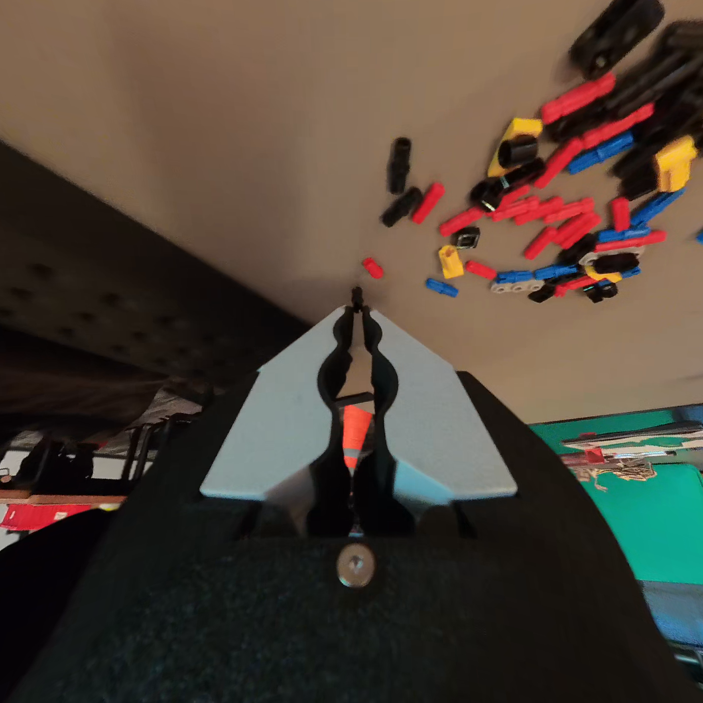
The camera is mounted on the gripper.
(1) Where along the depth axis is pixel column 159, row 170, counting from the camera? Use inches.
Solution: 4.1 in.
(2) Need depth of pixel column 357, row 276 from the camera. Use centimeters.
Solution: 15.0 cm.
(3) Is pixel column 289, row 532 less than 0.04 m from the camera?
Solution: No.
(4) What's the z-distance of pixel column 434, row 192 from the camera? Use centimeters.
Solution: 10.5 cm.
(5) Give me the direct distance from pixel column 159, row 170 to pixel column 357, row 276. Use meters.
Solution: 0.083 m.
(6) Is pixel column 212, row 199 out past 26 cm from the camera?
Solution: No.
